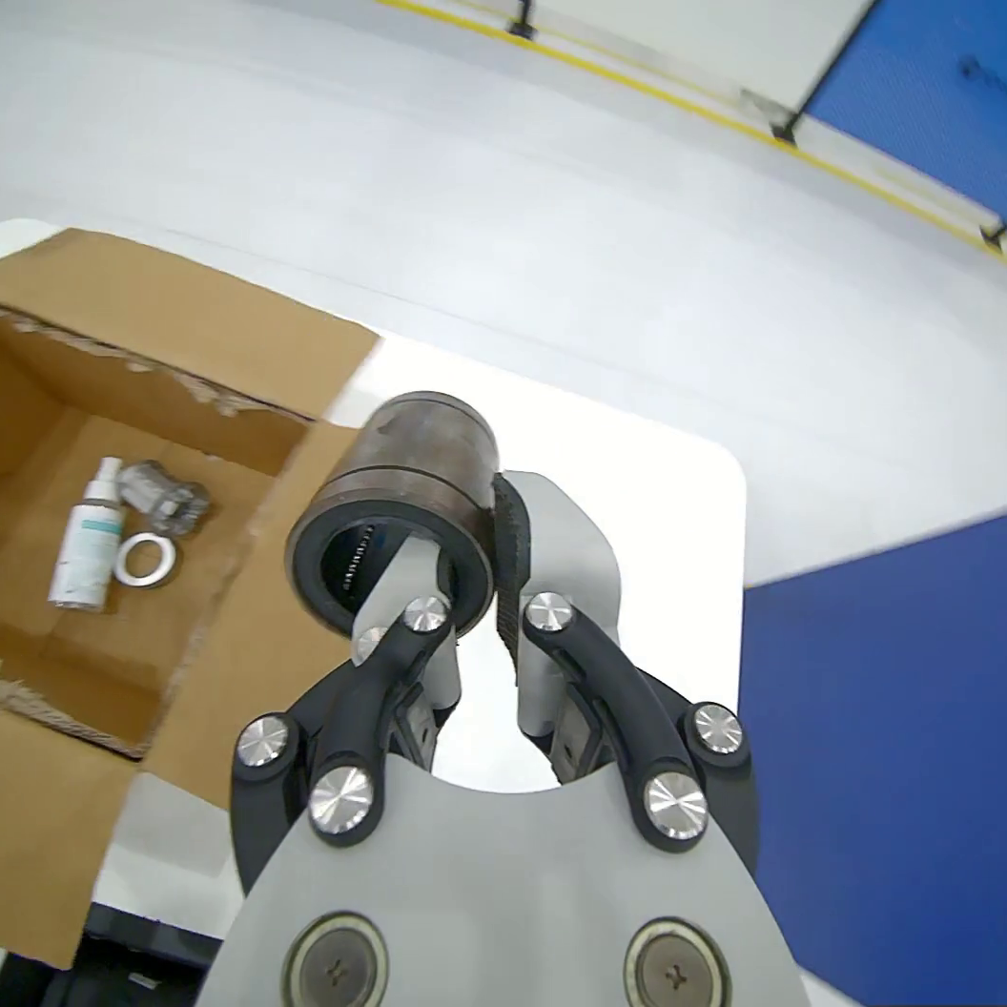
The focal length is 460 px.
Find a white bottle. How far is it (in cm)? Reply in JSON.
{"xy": [94, 523], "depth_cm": 38.1}
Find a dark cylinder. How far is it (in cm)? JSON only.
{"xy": [421, 466], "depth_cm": 11.5}
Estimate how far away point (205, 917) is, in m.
0.328
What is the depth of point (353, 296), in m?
1.358
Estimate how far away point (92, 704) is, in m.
0.298
